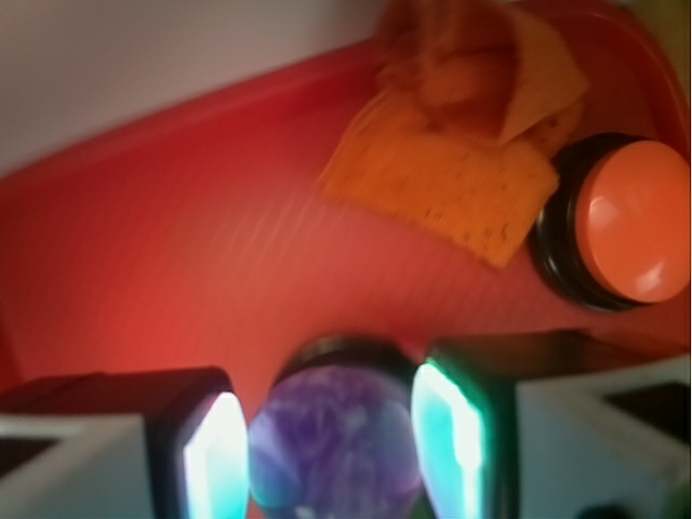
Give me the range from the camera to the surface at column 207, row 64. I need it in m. Estimated at 0.167 m.
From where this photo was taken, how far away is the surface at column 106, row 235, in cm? Its depth is about 17.7 cm.
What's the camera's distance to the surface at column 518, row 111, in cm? Depth: 12.6 cm.
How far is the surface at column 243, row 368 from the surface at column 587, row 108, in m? It's about 0.219 m.
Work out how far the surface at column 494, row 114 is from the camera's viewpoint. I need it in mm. I'd estimate 135 mm.
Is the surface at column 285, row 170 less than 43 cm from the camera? Yes
